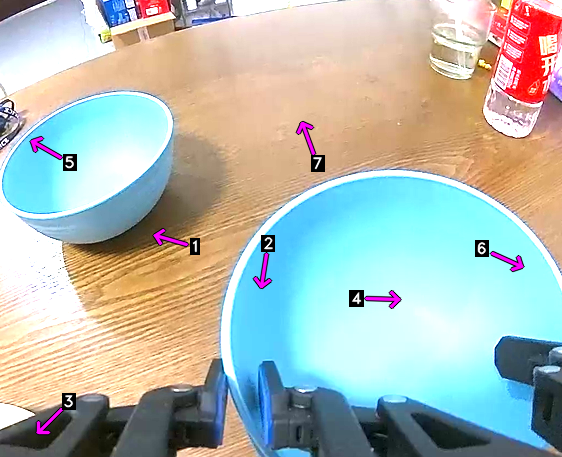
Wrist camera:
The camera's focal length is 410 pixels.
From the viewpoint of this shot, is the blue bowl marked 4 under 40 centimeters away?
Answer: yes
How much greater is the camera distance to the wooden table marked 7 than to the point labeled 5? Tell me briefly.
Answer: Just about 9.9 centimeters.
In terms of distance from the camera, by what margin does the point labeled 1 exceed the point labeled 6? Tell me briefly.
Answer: Looks like 15.3 centimeters.
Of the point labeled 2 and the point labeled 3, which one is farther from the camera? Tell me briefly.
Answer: It's the point labeled 2.
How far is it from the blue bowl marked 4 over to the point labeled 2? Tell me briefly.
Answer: Around 7.9 centimeters.
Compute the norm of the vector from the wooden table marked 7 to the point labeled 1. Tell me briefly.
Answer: It comes to 18.9 centimeters.
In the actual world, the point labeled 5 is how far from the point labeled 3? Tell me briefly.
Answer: Just about 31.9 centimeters.
